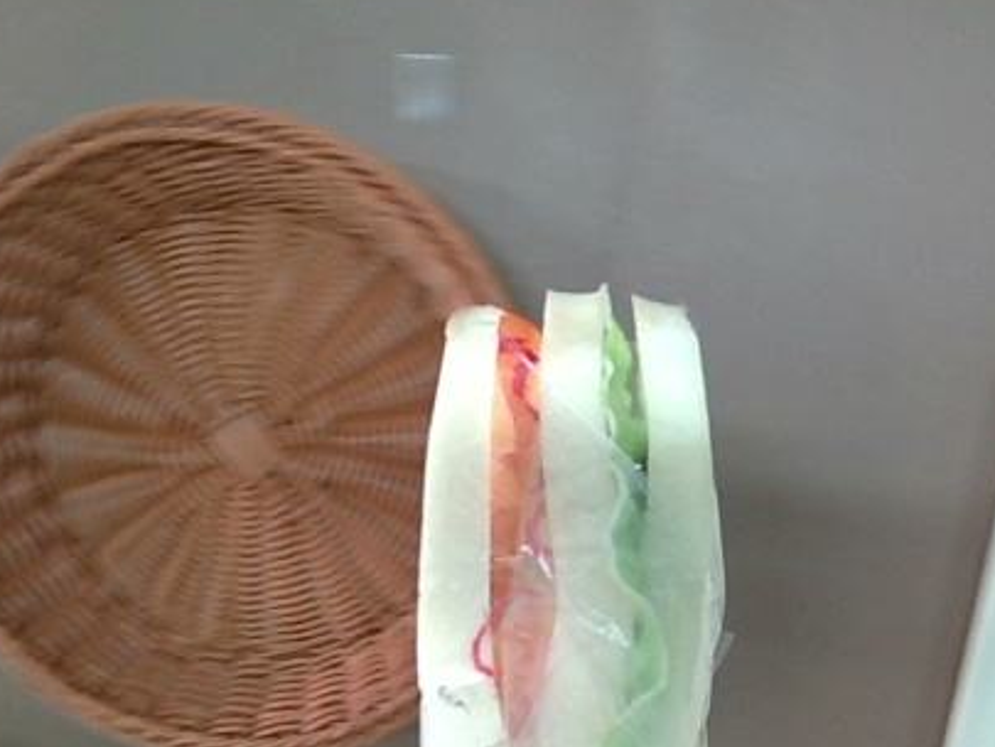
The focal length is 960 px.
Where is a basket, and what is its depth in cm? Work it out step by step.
Location: (170, 345)
Opposite edges: (111, 727), (246, 110)
Apparent size = sqrt((246 - 111)^2 + (727 - 110)^2) = 632 px
True size: about 28.5 cm
Depth = focal length * true size / apparent size = 960 * 28.5 / 632 = 43.3 cm
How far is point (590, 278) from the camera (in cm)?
45.0
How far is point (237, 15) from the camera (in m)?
0.434
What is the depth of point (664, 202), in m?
0.443
